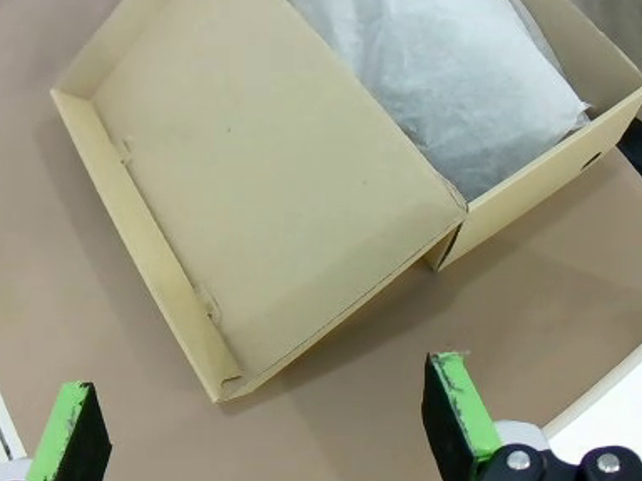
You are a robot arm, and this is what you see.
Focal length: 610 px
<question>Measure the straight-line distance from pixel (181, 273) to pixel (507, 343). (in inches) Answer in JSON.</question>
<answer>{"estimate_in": 10.7}</answer>
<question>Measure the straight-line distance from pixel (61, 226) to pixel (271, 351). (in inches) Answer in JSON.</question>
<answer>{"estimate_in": 8.9}</answer>
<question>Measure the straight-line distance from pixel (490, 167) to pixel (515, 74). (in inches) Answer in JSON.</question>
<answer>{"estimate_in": 3.1}</answer>
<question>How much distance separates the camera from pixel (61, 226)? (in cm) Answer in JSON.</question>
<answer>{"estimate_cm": 50.9}</answer>
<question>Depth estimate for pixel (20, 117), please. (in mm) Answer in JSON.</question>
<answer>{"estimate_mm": 556}</answer>
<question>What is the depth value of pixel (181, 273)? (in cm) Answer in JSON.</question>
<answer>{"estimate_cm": 48.4}</answer>
